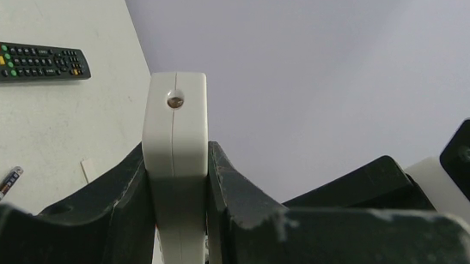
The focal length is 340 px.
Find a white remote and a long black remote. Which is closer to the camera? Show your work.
White remote: pixel (174, 138), depth ≈ 9.5 cm
Long black remote: pixel (4, 61), depth ≈ 36.3 cm
Compare the depths: 9.5 < 36.3
Answer: white remote
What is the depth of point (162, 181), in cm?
10.4
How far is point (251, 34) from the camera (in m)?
0.834
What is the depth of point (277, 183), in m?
0.812
